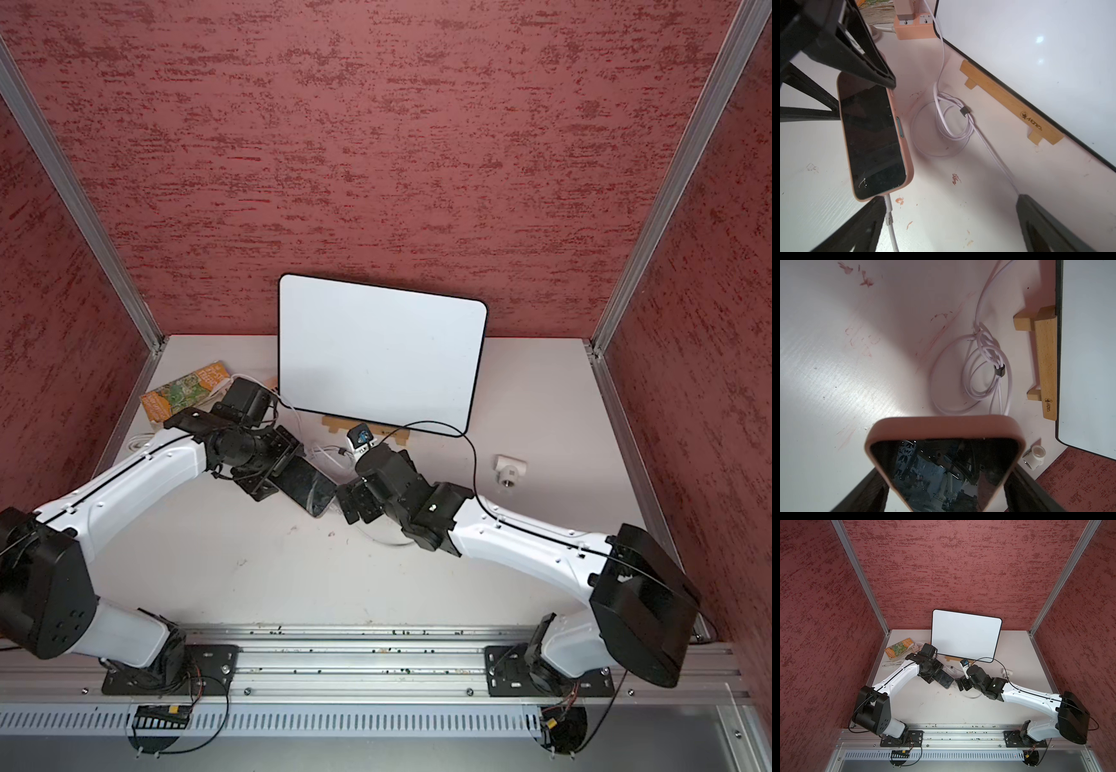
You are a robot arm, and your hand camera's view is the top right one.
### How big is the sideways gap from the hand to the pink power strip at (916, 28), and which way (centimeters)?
Maybe 8.6 centimeters left.

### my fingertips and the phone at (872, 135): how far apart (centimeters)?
Looks like 10.3 centimeters.

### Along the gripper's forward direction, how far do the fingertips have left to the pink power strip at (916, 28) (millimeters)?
Roughly 351 millimeters.

